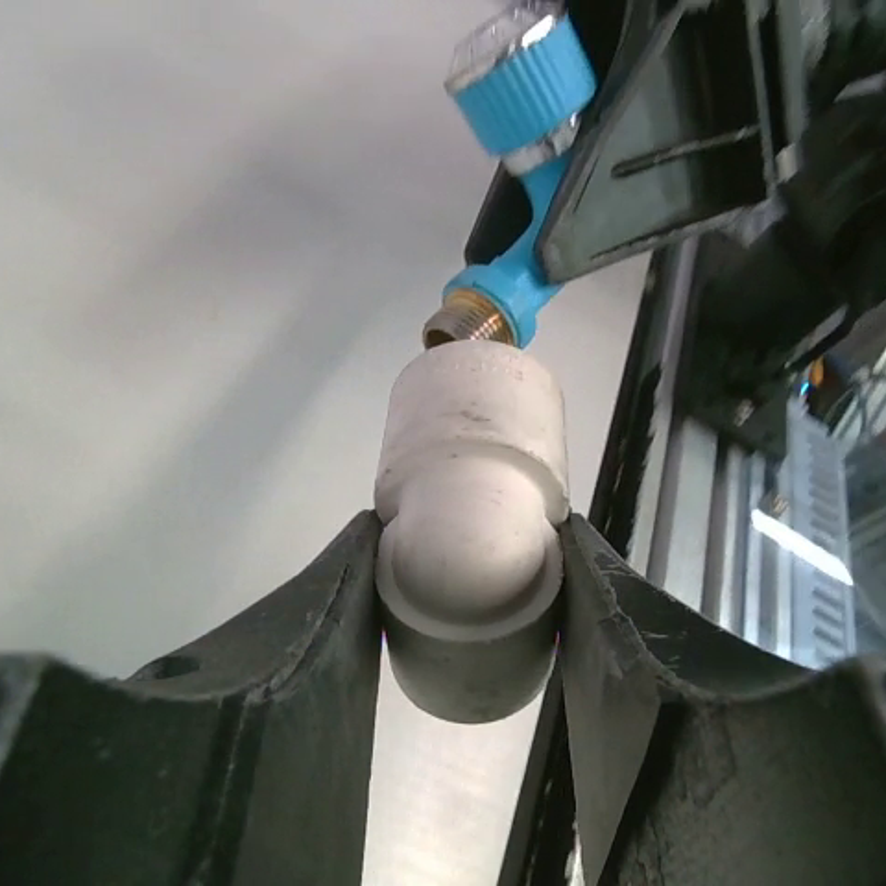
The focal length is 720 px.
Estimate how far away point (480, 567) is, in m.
0.114
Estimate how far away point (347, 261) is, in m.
0.335
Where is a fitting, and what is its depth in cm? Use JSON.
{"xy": [469, 490], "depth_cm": 11.9}
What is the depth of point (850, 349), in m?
0.516
